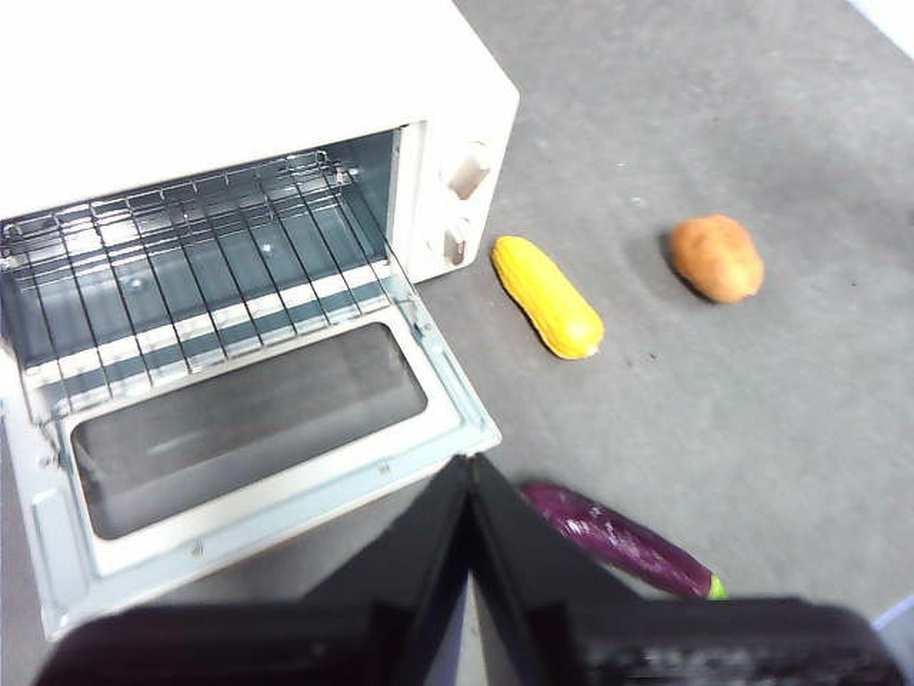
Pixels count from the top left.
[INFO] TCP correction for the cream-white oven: left by 0.14 metres / up by 0.09 metres
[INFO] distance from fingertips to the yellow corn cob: 0.42 metres
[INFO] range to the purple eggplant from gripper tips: 0.35 metres
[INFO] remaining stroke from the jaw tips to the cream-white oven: 0.30 metres
